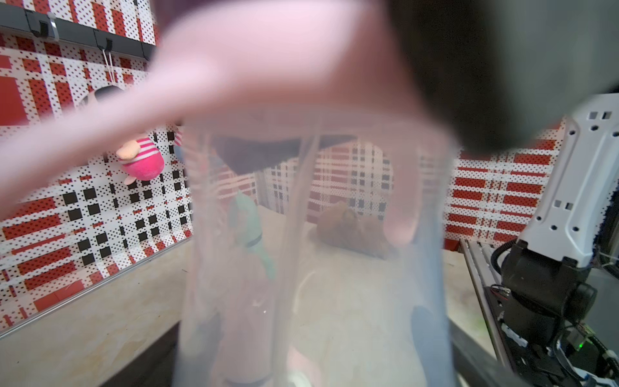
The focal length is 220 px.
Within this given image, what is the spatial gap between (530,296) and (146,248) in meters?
0.815

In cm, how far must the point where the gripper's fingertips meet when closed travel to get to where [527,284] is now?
36.6

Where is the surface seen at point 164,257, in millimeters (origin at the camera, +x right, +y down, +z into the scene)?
(-382, 159, 560)

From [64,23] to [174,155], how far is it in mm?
310

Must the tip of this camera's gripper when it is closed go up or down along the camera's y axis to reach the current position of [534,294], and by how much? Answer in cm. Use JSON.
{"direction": "down", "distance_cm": 8.1}

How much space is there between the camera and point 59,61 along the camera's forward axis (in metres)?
0.398

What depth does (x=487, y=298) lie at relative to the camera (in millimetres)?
421

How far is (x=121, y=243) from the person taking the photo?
54.5 centimetres

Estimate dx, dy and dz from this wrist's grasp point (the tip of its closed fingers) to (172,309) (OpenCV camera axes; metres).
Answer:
(-0.260, 0.155, 0.307)

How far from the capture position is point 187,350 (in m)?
0.082

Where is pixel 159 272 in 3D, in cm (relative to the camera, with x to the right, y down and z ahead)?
(-35.6, 17.6, 50.3)

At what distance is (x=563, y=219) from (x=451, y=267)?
0.917 ft

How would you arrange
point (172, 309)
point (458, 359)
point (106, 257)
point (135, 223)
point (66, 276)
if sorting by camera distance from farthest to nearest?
point (135, 223) > point (106, 257) > point (66, 276) > point (172, 309) > point (458, 359)

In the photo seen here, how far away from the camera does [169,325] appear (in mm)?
370

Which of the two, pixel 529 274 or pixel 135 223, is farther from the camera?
pixel 135 223

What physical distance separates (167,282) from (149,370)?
515 mm

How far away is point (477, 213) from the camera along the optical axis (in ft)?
1.995

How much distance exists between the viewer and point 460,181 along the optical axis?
1.975 ft

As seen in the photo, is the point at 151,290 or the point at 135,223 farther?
the point at 135,223

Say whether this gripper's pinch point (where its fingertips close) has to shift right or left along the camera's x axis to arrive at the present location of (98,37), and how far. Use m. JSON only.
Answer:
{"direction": "left", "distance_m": 0.404}

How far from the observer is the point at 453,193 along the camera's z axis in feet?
2.019

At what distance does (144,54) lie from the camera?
481 mm

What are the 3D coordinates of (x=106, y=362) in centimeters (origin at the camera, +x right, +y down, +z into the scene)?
(-29.8, 23.1, 31.3)

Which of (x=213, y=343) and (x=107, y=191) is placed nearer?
(x=213, y=343)

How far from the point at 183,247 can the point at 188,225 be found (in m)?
0.117

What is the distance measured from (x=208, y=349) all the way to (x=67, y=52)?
60.4 cm

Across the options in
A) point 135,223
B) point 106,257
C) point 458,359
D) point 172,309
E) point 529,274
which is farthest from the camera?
point 135,223
